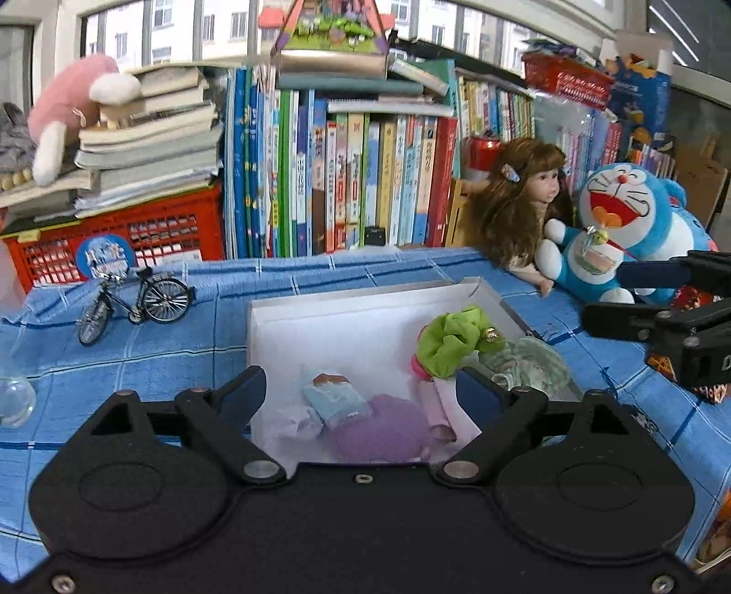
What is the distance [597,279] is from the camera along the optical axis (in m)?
0.406

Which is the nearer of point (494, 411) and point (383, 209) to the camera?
point (494, 411)

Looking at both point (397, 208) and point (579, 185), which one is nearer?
point (397, 208)

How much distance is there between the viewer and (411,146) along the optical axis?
50.2 cm

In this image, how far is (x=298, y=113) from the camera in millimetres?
412

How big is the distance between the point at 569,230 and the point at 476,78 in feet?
1.010

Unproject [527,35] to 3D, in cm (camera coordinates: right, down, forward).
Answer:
(41.6, -64.1, 61.2)

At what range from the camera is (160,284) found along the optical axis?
39.2cm

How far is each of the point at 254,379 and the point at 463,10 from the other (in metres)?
0.888

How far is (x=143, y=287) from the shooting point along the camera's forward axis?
14.96 inches

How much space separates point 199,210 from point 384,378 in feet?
1.001

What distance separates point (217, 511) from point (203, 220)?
16.69 inches

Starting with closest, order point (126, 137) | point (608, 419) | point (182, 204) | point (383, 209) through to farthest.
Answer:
1. point (608, 419)
2. point (126, 137)
3. point (182, 204)
4. point (383, 209)

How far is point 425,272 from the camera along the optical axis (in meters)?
0.503

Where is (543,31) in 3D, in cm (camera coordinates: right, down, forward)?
(43.5, -62.0, 55.7)

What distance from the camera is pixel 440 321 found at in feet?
1.053

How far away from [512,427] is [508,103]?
25.33 inches

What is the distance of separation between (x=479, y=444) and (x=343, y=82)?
18.67 inches

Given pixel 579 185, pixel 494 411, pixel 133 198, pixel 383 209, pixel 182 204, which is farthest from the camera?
pixel 579 185

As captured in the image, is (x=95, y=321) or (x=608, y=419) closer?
(x=608, y=419)

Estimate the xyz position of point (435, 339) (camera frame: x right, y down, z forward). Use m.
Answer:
(0.066, 0.048, 0.308)

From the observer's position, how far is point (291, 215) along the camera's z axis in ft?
1.612

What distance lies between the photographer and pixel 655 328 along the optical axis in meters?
0.109
